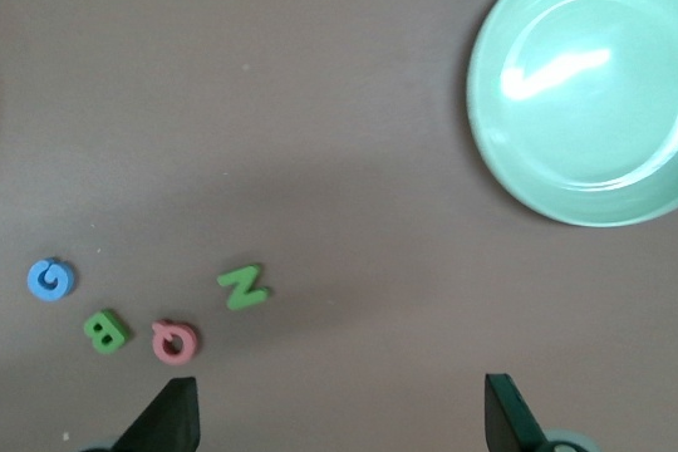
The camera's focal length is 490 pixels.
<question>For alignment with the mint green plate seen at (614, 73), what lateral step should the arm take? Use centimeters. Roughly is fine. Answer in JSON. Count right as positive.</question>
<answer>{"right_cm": 19}</answer>
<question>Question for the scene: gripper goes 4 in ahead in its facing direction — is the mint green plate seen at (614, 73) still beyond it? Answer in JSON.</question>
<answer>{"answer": true}</answer>
